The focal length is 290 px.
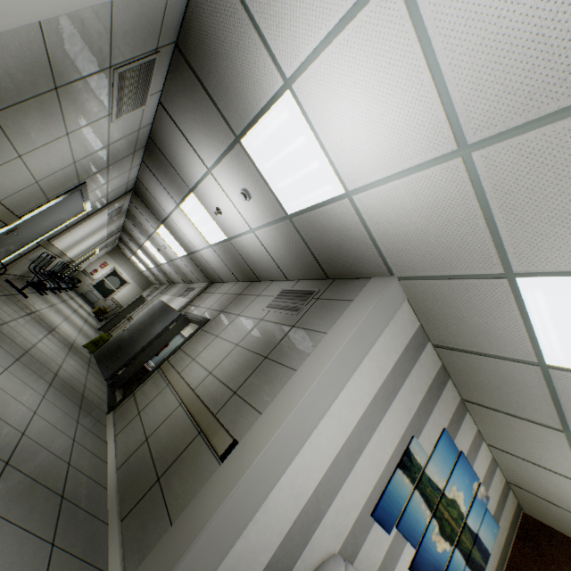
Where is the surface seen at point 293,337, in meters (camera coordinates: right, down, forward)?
(0.08, 0.58, 3.19)

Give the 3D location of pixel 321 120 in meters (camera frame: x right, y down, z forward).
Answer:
(0.29, -1.31, 2.27)

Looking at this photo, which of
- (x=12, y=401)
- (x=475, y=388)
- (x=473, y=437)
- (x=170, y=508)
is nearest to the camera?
(x=170, y=508)

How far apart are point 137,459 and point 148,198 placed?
5.51 m

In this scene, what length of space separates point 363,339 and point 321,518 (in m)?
1.56

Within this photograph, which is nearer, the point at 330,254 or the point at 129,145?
the point at 330,254

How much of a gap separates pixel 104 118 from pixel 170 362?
357cm

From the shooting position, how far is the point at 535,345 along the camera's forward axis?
238 cm

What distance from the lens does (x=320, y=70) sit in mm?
2012

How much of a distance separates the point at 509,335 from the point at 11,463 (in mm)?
4125

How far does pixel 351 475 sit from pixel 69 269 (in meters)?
14.2

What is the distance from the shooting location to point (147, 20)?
2.26 metres

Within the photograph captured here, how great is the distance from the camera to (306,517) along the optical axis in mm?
2354

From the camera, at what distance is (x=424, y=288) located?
2768 millimetres

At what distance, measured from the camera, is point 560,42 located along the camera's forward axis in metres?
1.24

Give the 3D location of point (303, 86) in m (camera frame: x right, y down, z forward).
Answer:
(0.14, -1.52, 2.18)

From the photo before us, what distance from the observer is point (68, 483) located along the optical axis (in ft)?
8.16

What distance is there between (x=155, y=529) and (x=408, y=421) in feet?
8.22

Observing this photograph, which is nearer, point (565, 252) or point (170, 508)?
point (565, 252)

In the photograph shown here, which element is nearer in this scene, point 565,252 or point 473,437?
point 565,252

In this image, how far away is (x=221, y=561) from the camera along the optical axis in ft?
6.36

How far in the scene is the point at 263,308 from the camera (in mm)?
4336

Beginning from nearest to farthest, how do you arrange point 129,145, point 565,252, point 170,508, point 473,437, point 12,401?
point 565,252 → point 170,508 → point 12,401 → point 473,437 → point 129,145
